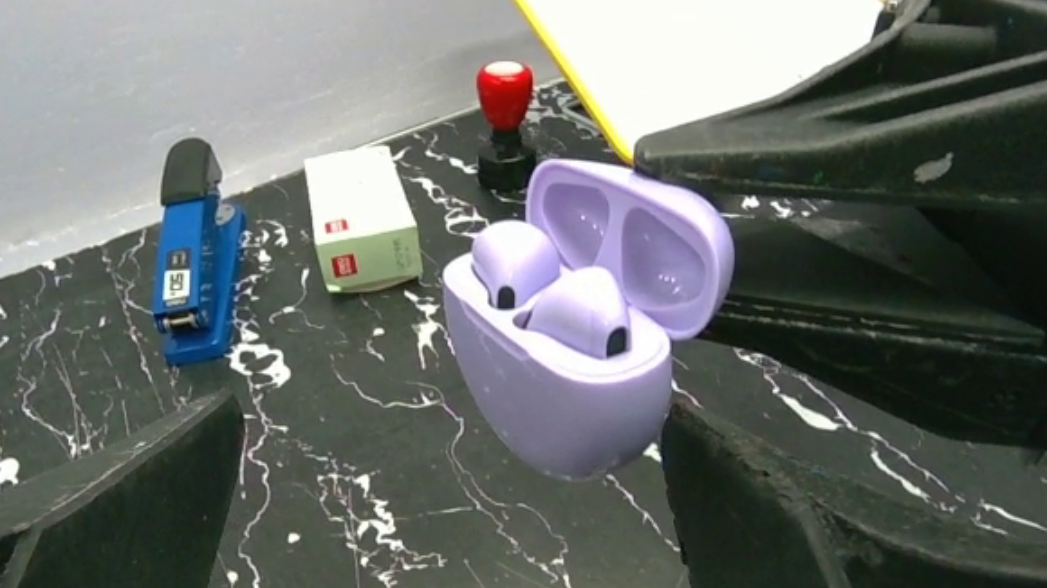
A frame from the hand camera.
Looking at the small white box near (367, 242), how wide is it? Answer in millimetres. About 54mm
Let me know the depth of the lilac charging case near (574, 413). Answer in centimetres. About 10.6cm
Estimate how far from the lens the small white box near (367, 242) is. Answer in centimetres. About 38.0cm
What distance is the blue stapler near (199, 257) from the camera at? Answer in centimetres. About 37.2cm
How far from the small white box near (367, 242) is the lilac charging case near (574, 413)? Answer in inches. About 11.3in
